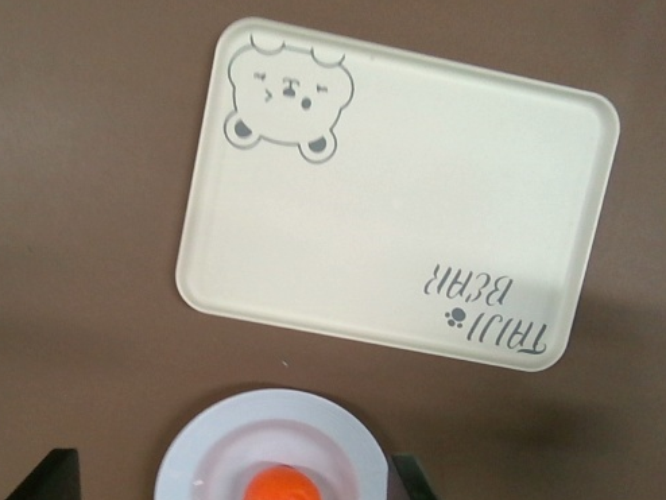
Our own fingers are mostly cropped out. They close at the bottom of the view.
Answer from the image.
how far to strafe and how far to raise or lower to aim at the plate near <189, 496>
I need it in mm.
Left 63 mm, down 164 mm.
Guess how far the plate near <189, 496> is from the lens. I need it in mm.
Approx. 488 mm.
